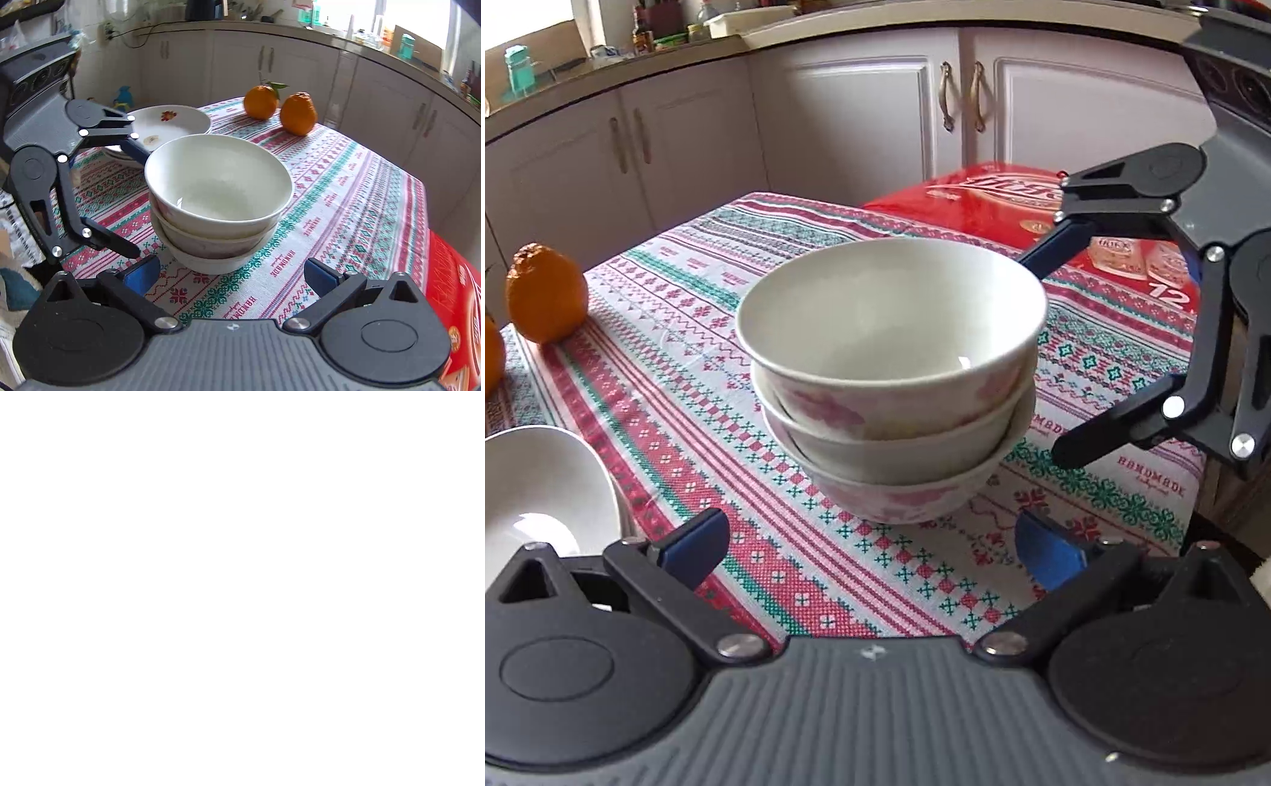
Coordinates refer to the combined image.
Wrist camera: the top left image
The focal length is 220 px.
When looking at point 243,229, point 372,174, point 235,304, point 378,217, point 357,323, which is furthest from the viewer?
point 372,174

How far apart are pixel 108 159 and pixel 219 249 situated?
0.290 meters

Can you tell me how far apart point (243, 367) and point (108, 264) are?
203 millimetres

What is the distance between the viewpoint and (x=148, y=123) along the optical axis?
1.260 feet

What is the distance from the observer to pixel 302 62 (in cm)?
89.3

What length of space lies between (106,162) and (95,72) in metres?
1.647

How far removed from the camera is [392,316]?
4.8 cm

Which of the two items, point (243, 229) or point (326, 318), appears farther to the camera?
point (243, 229)

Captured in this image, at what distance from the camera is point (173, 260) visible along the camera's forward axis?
21.2cm

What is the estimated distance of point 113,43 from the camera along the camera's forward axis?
1.244 m

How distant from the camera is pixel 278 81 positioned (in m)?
1.031

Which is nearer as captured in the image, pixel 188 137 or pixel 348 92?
pixel 188 137

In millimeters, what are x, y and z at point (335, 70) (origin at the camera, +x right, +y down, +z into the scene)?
(478, -631, 819)

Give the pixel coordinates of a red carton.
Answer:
[451,286]

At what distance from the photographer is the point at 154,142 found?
361 millimetres

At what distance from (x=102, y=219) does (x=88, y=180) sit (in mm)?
94

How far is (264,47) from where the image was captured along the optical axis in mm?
953

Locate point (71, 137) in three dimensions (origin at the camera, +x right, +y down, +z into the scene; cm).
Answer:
(-13.8, -5.9, 14.8)
